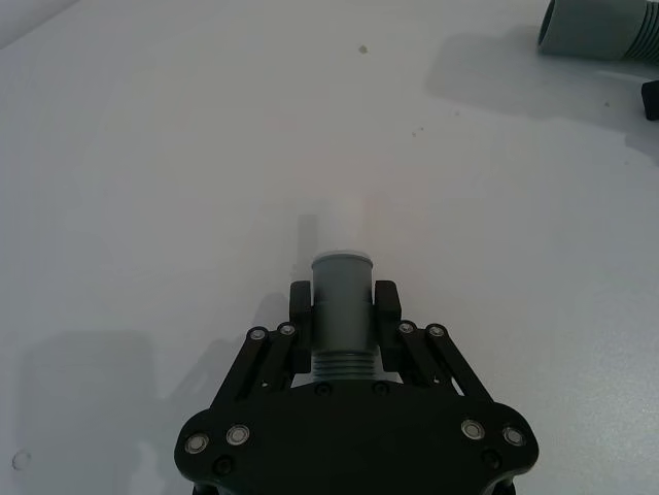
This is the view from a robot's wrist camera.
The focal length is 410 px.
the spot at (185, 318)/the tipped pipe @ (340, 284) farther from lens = the spot at (185, 318)
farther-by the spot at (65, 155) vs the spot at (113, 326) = 0.034 m
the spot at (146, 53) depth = 0.254 m
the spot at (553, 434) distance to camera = 0.173 m
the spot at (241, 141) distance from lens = 0.231 m
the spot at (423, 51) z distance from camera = 0.258 m
